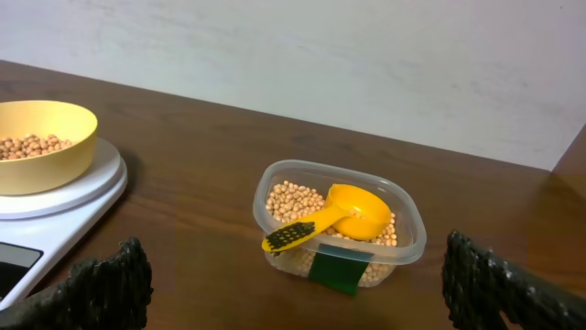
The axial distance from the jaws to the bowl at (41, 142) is 21.8cm.
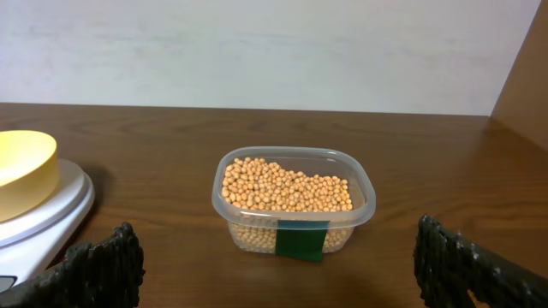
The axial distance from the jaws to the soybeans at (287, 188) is 18.3cm.
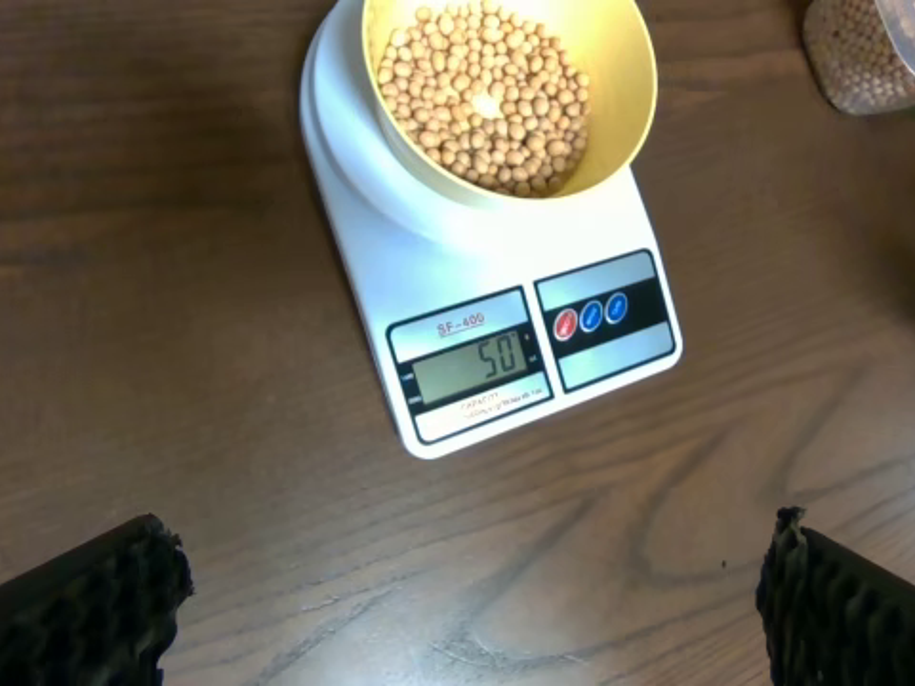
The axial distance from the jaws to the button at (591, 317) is 20.4cm.
